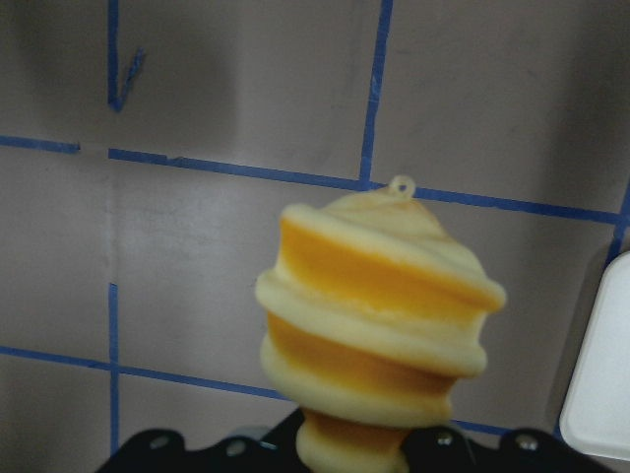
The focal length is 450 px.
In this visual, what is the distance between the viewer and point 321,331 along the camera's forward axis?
104 millimetres

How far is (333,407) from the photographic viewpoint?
0.346 ft

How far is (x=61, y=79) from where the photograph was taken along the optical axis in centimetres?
43.1

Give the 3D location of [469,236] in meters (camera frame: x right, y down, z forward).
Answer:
(0.141, 0.002, 0.433)

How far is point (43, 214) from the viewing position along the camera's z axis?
47.0 cm

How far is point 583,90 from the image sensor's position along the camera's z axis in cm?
39.0

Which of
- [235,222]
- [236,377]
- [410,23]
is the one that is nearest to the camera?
[410,23]

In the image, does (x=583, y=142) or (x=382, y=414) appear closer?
(x=382, y=414)

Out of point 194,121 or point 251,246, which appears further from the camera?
point 251,246

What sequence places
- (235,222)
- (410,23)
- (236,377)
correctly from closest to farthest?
(410,23)
(235,222)
(236,377)

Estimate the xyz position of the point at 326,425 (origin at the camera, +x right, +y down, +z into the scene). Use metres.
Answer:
(0.001, 0.046, 0.109)

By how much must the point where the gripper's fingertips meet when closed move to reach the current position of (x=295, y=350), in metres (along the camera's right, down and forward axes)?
(-0.017, -0.032, -0.052)

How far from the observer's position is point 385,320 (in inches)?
4.15

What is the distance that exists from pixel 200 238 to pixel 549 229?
0.34 meters

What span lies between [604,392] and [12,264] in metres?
0.64

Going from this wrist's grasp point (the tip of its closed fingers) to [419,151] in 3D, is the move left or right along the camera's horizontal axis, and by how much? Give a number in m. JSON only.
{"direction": "right", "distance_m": 0.080}

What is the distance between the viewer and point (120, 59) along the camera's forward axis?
42.1 centimetres

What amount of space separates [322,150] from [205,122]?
11.4cm

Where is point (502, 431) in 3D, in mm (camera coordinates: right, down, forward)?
(194, 211, 484)

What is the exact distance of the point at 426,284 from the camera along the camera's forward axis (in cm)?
10.5

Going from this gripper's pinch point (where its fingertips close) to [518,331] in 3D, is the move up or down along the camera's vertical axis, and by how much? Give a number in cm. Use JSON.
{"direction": "down", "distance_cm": 3.8}

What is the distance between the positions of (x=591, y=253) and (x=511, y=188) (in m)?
0.10

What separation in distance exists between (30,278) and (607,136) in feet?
1.94

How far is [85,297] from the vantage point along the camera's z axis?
0.49 m

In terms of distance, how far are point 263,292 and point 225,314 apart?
386mm

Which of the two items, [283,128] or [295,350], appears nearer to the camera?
[295,350]

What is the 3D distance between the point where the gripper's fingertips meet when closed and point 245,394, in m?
0.38
